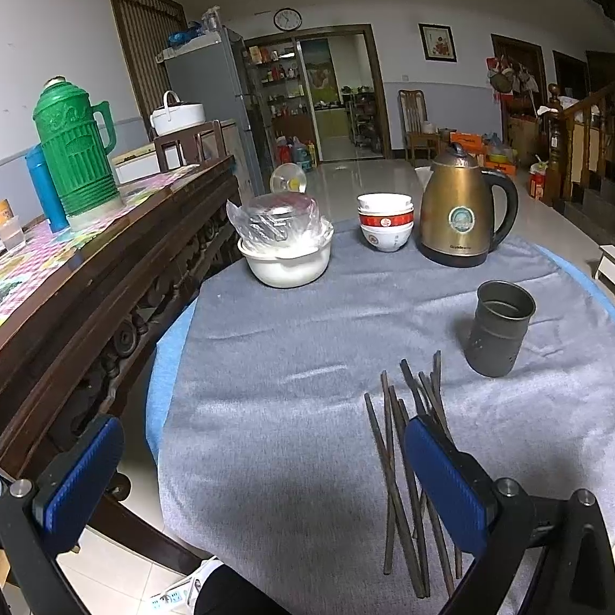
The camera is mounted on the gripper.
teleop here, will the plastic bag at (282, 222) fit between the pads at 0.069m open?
no
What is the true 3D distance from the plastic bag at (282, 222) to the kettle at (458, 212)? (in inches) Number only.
12.9
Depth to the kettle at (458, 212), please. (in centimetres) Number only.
50.2
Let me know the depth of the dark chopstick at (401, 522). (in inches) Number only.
9.9
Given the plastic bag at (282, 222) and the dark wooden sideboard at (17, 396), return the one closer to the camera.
dark wooden sideboard
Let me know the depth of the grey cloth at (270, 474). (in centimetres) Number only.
33.0
